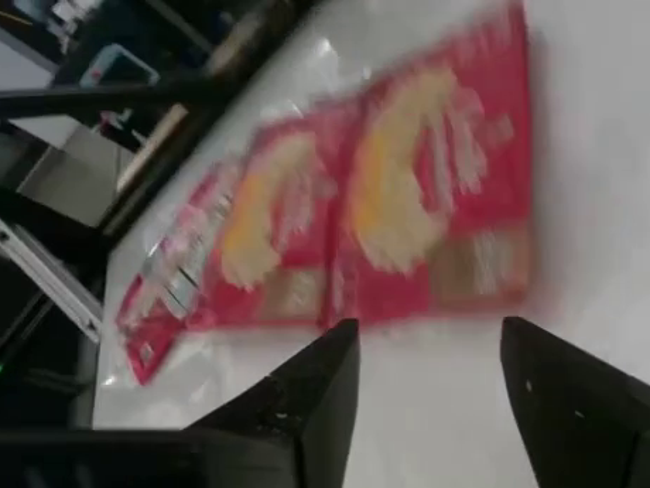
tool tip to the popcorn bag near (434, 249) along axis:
8 cm
